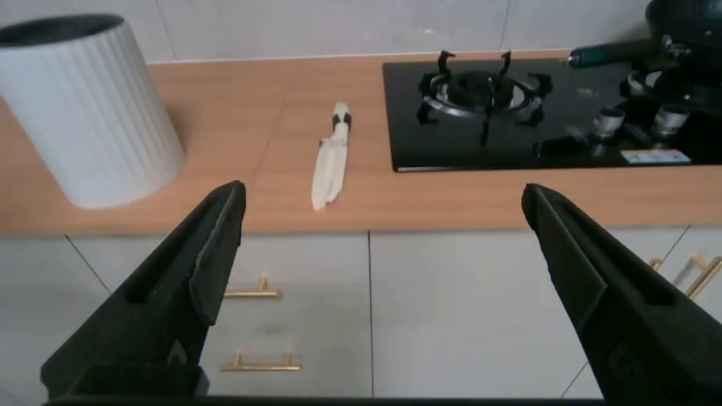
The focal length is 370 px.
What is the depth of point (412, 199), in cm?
47.2
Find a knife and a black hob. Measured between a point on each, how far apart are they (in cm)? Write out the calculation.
Knife: pixel (331, 169), depth ≈ 49.9 cm
Black hob: pixel (542, 96), depth ≈ 67.2 cm
Gap in the image plane ≈ 40.3 cm
Depth gap = 67.2 - 49.9 = 17.3 cm
Straight-line distance = √(gap in the image plane² + depth gap²) = √(40.3² + 17.3²) = 43.9 cm
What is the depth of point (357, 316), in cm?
66.3
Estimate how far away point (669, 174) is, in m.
0.506
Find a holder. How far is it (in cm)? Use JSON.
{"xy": [95, 107], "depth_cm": 40.8}
